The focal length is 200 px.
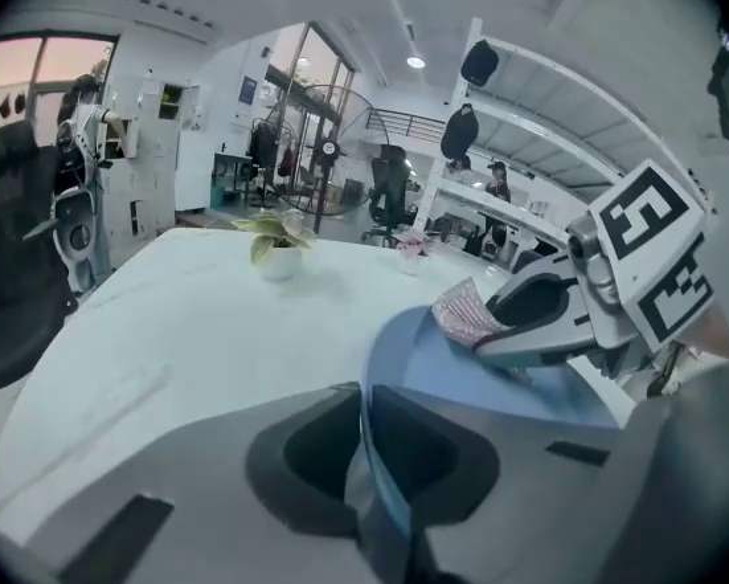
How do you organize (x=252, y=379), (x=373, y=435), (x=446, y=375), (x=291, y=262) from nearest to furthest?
(x=373, y=435) → (x=252, y=379) → (x=446, y=375) → (x=291, y=262)

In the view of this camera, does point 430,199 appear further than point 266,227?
Yes

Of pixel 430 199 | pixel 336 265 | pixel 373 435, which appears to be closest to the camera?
pixel 373 435

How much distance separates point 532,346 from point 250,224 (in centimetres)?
27.6

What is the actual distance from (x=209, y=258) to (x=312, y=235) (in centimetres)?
15.4

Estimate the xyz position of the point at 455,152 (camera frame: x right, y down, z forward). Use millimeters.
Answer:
(422, -641, 764)

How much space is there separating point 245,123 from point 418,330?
396.6cm

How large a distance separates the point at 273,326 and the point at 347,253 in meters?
0.247

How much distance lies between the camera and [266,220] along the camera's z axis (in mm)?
195

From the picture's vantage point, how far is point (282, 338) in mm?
156

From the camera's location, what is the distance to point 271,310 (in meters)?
0.182

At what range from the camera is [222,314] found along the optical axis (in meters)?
0.156

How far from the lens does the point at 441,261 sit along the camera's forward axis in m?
0.546

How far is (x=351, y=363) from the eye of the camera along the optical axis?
15.4 cm

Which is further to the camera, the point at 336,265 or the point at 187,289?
the point at 336,265

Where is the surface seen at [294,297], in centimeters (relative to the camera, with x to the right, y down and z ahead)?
(-7.7, 0.6, 21.1)

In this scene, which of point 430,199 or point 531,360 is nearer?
point 531,360

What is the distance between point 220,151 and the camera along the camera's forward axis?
213.0 cm

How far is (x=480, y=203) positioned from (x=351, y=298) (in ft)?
3.123

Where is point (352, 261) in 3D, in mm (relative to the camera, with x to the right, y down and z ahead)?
(-21, -55, 353)

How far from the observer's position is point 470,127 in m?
0.666

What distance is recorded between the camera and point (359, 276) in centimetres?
30.7

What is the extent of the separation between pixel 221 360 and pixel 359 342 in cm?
11.2
